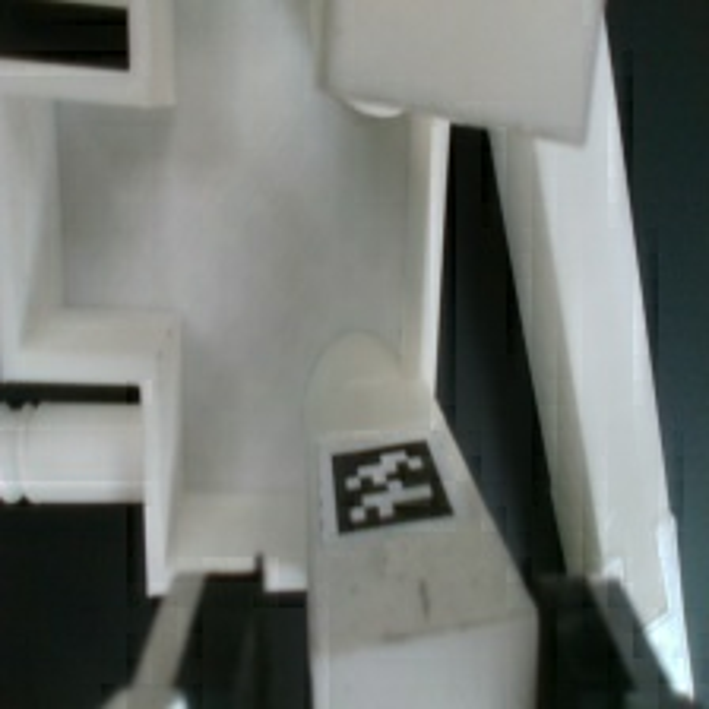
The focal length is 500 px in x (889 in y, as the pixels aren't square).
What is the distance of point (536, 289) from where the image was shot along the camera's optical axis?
14.3cm

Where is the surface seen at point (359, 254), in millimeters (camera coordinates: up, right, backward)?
(16, 0, -151)

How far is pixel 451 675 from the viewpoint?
0.06 meters

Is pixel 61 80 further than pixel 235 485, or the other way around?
pixel 235 485

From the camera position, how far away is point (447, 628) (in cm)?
6.3

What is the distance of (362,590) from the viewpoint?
67 mm

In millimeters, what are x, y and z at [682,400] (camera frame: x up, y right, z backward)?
(-10, 110, -171)

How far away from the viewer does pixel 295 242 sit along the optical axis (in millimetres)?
148

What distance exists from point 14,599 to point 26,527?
15mm

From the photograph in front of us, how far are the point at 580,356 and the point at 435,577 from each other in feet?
0.27

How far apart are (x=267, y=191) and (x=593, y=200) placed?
0.287 feet

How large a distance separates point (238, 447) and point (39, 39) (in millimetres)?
80

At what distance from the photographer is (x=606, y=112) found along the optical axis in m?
0.12

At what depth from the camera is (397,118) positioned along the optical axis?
0.478 feet

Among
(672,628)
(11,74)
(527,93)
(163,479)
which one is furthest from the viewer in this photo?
(672,628)

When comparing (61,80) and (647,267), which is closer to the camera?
(61,80)

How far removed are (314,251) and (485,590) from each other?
0.09m

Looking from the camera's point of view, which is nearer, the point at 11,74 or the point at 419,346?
the point at 11,74

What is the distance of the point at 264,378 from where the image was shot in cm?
15.3

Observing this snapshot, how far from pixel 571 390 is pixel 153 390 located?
0.358 feet

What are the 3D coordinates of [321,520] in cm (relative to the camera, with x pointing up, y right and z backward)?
(-1.5, -0.6, -7.6)

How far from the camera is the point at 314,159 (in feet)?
0.47

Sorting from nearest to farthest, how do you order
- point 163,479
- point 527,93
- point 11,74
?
point 527,93 → point 11,74 → point 163,479
